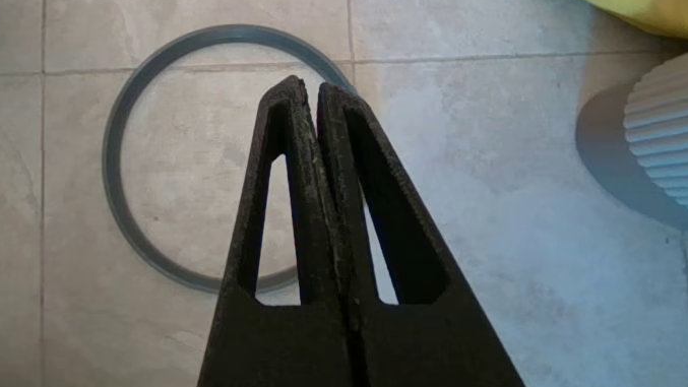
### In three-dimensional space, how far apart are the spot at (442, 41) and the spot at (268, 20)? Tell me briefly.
The estimated distance from the spot at (268, 20) to the spot at (442, 41) is 17.4 cm.

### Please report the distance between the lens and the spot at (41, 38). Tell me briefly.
The range from the camera to the spot at (41, 38) is 60.8 cm.

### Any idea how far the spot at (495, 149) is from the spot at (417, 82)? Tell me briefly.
Between the spot at (495, 149) and the spot at (417, 82), the distance is 10.0 cm.

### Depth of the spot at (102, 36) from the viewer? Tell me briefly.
The spot at (102, 36) sits 61.4 cm from the camera.

